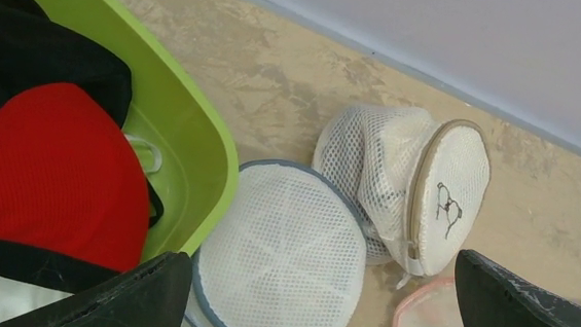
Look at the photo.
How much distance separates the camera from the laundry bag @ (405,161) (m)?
Looking through the camera, the laundry bag @ (405,161) is about 0.390 m away.
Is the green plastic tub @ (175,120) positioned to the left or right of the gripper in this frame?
Relative to my fingers, the green plastic tub @ (175,120) is on my left.
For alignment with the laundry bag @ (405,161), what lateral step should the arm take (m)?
The side offset from the fingertips to the laundry bag @ (405,161) works out to 0.062 m right.
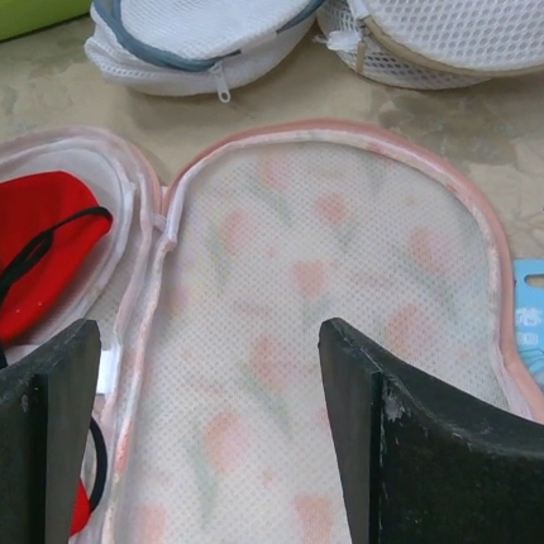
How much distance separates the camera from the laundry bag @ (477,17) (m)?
Looking through the camera, the laundry bag @ (477,17) is about 0.270 m away.
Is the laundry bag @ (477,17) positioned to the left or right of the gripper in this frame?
Relative to my fingers, the laundry bag @ (477,17) is on my right.
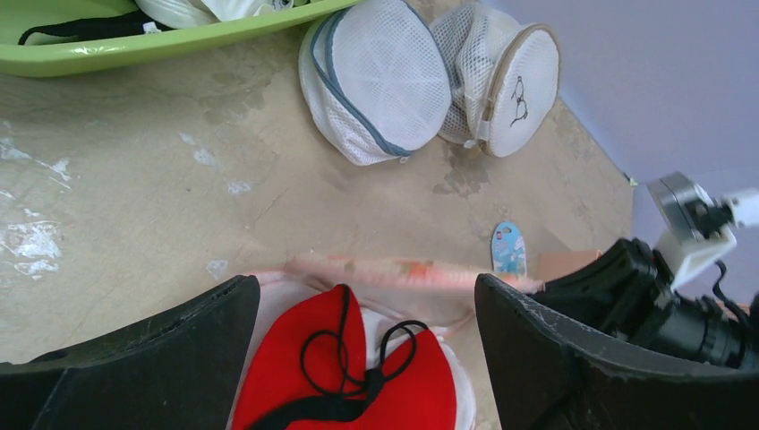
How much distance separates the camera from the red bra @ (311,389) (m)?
Looking through the camera, the red bra @ (311,389) is about 0.308 m away.
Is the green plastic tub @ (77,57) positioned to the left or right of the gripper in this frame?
Relative to my fingers, the green plastic tub @ (77,57) is on my left.
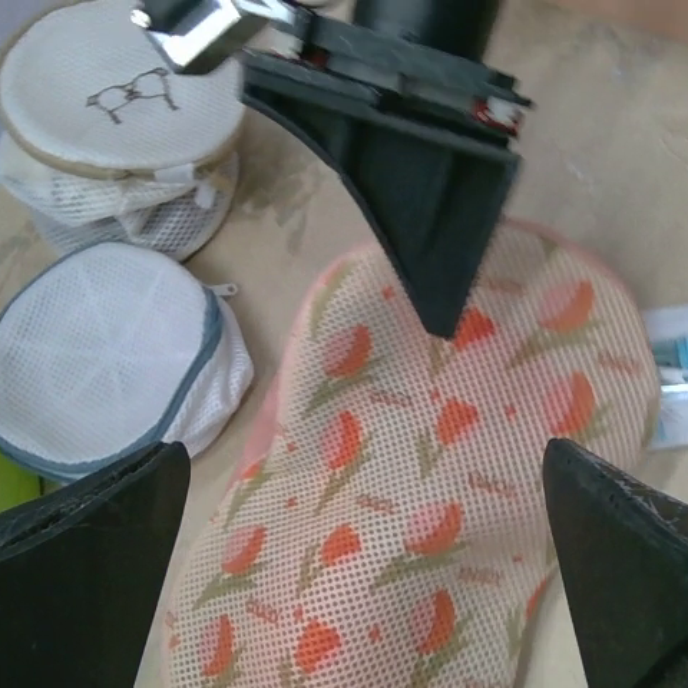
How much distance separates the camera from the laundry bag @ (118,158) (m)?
Looking through the camera, the laundry bag @ (118,158) is about 0.370 m away.
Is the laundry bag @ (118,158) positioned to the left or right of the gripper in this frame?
Relative to my fingers, the laundry bag @ (118,158) is on my left.
